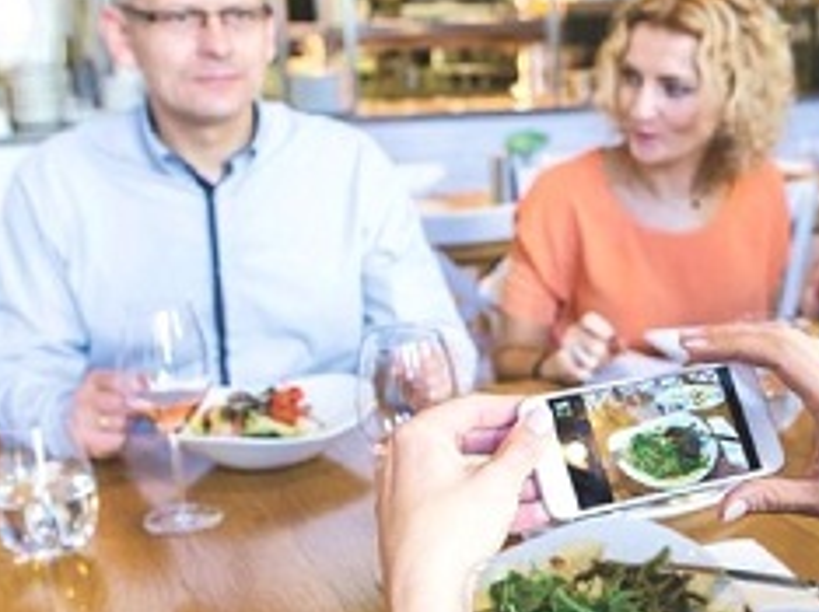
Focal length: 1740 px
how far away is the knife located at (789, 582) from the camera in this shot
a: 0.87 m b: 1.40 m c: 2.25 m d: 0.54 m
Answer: b: 1.40 m
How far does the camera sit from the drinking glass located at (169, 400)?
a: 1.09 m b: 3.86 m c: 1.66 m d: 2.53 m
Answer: c: 1.66 m
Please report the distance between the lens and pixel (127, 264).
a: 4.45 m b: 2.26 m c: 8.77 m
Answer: b: 2.26 m
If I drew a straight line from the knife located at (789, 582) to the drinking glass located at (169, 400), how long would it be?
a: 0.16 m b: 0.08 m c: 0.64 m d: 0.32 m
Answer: c: 0.64 m
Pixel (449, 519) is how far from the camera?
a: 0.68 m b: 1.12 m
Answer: b: 1.12 m
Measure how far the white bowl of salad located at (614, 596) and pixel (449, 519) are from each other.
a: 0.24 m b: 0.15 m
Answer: a: 0.24 m
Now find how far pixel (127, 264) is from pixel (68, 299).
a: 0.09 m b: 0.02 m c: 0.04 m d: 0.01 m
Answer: a: 0.09 m
